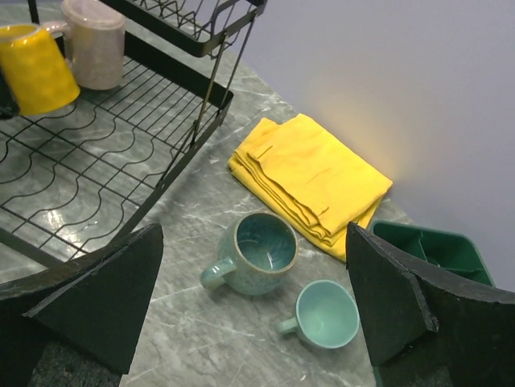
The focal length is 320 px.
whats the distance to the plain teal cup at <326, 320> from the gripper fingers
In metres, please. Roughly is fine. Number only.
0.36
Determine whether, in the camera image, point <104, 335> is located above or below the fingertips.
below
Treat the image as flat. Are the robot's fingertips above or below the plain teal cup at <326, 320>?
above
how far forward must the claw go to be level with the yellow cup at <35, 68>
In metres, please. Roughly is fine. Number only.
0.27
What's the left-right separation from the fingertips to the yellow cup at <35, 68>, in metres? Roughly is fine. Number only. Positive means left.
0.27
